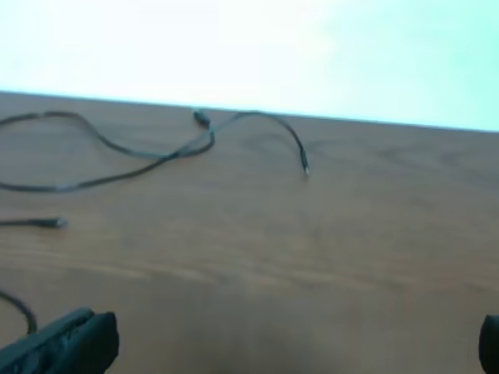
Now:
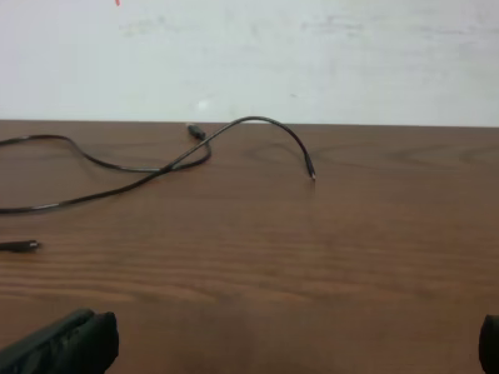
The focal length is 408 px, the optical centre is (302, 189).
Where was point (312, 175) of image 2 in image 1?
[305, 170]
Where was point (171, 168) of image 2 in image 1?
[179, 154]
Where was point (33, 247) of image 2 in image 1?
[59, 224]
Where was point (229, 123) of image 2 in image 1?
[232, 112]
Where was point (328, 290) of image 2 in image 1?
[312, 278]
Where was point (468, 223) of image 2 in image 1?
[440, 223]
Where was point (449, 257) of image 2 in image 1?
[419, 254]
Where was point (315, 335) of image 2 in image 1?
[299, 316]
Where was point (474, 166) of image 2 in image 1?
[454, 169]
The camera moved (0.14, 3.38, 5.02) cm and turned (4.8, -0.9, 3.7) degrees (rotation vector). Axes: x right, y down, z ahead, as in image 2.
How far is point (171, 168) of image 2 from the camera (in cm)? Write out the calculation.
Match in image 1: (179, 154)
Lens distortion: small
Corrected for the turn = (179, 154) rotated by (-4.8, 0.9, -3.7) degrees = (185, 196)
Disparity in y = 196 - 168 = 28 px
Pixels from centre = 196 - 189 = 7 px
Depth = (focal length * move down - pixels from centre * move ahead) / disparity = (408 * 3.38 - 7 * 5.02) / 28 = (1379.04 - 35.14) / 28 = 1343.9 / 28 = 48.0 cm
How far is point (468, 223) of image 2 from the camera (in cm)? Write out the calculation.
Match in image 1: (440, 223)
Lens distortion: small
Corrected for the turn = (440, 223) rotated by (-4.8, 0.9, -3.7) degrees = (452, 249)
Disparity in y = 249 - 223 = 26 px
Pixels from centre = 249 - 189 = 60 px
Depth = (focal length * move down - pixels from centre * move ahead) / disparity = (408 * 3.38 - 60 * 5.02) / 26 = (1379.04 - 301.2) / 26 = 1077.84 / 26 = 41.5 cm
